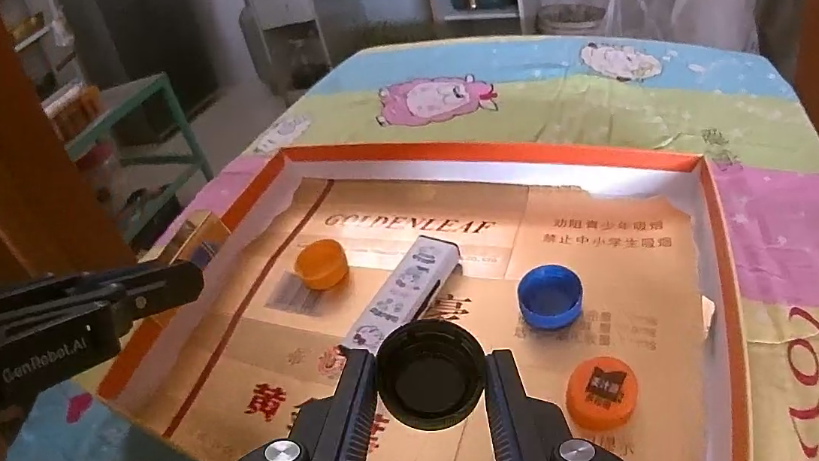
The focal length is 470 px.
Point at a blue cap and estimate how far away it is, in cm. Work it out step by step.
Location: (548, 292)
Opposite edges: (518, 297), (581, 297)
Apparent size = 581 − 518 = 63 px
True size ≈ 3.0 cm
Depth = focal length × true size ÷ apparent size = 470 × 3.0 ÷ 63 = 22.4 cm
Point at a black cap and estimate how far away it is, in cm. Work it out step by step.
Location: (432, 364)
Opposite edges: (430, 319), (430, 429)
Apparent size = 429 − 319 = 110 px
True size ≈ 3.0 cm
Depth = focal length × true size ÷ apparent size = 470 × 3.0 ÷ 110 = 12.8 cm
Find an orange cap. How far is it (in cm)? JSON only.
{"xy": [602, 387], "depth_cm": 17.2}
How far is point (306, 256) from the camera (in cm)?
26.4
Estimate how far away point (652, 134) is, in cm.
32.4
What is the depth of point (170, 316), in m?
0.24
